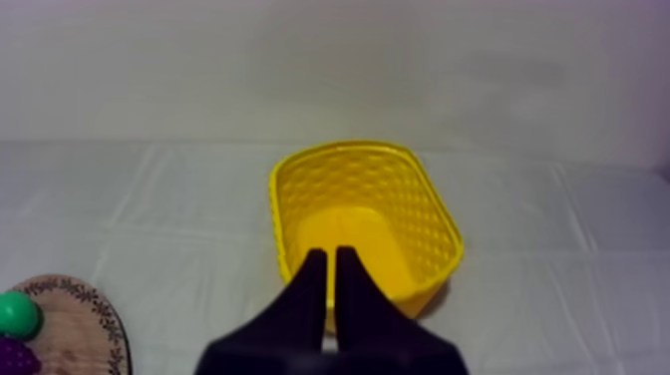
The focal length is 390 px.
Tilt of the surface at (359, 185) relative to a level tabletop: 76 degrees
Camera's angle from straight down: 44 degrees
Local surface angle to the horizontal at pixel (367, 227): 3 degrees
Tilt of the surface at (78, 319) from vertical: 80 degrees
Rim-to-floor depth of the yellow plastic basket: 10.2cm
